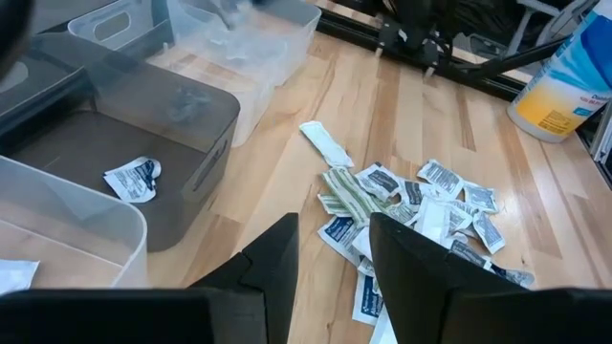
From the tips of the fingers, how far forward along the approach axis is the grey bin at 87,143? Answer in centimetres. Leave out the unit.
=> 20.5
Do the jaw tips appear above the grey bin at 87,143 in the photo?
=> no
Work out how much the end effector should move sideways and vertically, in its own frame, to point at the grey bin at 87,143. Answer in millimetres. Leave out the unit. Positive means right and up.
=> [-234, -21]
